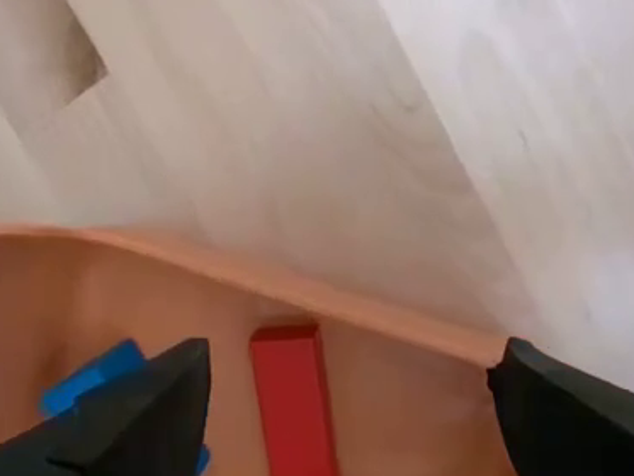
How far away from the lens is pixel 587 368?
20.1 centimetres

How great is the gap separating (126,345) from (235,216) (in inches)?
2.65

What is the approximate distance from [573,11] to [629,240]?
78 millimetres

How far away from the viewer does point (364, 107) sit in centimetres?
19.4

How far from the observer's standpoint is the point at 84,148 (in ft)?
0.69

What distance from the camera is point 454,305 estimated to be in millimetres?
203

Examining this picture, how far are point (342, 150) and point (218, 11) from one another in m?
0.07

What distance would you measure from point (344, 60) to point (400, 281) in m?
0.08

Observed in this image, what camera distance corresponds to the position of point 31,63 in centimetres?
20.8

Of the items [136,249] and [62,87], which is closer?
[136,249]

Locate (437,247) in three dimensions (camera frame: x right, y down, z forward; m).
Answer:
(0.043, 0.004, 0.200)

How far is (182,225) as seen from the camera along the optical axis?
212 millimetres

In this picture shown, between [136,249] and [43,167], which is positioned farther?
[43,167]

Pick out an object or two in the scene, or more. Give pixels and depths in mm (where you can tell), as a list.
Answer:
- red block [294,424]: 203 mm
- orange tray [14,294]: 180 mm
- blue block [97,378]

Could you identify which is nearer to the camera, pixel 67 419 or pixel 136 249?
pixel 67 419

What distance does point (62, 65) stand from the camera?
20.6cm

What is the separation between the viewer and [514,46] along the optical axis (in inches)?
7.20

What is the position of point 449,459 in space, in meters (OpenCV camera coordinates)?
(0.052, 0.087, 0.212)
